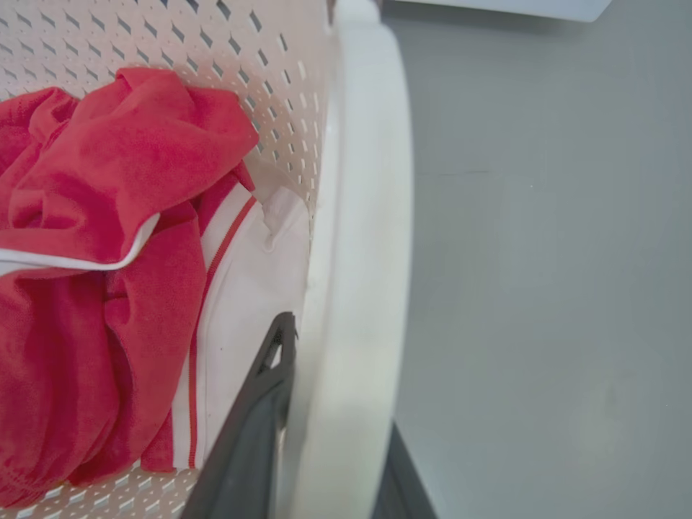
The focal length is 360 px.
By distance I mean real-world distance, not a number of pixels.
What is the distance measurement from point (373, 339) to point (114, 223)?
131 mm

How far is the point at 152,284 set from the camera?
154mm

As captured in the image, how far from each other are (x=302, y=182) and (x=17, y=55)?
0.147 metres

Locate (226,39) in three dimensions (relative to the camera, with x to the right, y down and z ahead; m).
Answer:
(-0.047, -0.086, 0.142)

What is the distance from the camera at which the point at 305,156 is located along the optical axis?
18.3 cm

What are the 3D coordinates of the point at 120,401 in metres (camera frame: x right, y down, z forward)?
(-0.112, 0.071, 0.163)

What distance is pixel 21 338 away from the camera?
0.123m

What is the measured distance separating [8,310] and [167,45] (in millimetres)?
124

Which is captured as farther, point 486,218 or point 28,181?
point 486,218

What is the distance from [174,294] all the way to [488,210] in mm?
191

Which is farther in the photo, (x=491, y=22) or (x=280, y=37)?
(x=491, y=22)

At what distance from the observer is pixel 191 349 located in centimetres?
17.9

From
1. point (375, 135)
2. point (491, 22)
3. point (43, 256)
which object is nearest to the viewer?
point (375, 135)

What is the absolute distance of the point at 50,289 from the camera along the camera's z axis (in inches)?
5.28

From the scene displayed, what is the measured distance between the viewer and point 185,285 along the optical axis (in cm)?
16.3

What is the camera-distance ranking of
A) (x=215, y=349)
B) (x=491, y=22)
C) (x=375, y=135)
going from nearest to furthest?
(x=375, y=135), (x=215, y=349), (x=491, y=22)

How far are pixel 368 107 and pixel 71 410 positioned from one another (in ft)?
0.573

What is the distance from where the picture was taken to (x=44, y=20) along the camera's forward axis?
0.460 ft

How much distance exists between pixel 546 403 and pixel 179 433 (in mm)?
214

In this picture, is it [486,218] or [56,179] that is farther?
[486,218]

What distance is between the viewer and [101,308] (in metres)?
0.150

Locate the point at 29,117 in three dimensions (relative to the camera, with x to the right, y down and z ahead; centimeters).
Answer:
(-16.3, -7.4, 17.2)

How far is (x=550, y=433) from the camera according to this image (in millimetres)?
218
